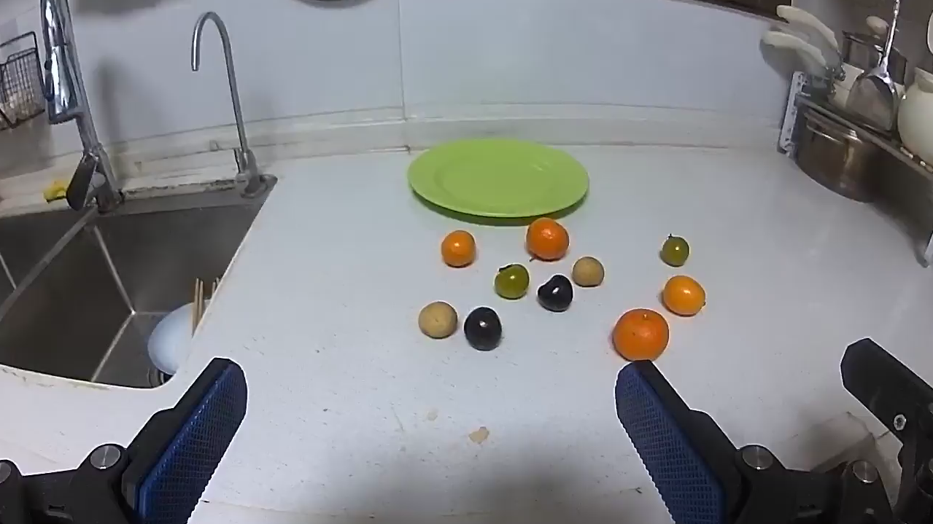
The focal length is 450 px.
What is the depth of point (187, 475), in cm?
7.2
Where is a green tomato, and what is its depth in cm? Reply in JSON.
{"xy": [510, 281], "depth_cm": 35.6}
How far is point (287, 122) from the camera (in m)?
0.642
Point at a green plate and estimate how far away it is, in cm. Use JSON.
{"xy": [470, 176], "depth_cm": 55.8}
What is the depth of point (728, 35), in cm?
57.6
